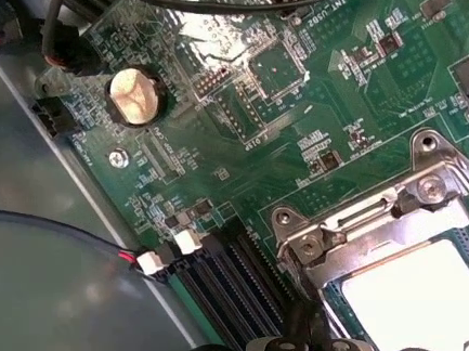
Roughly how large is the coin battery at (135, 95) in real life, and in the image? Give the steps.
Real size ~ 2.0 cm
Opposite edges: (120, 72), (152, 119)
Size in the image = sqrt((152 - 120)**2 + (119 - 72)**2) = 57 px
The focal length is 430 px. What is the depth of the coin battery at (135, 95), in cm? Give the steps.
Distance = focal length * real size / size in the image = 430 * 2.0 / 57 = 15.1 cm
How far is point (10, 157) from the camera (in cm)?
15.3
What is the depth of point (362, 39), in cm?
13.1
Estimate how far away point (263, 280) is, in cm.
16.8
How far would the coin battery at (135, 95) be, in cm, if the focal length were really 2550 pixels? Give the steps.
Distance = focal length * real size / size in the image = 2550 * 2.0 / 57 = 89.5 cm
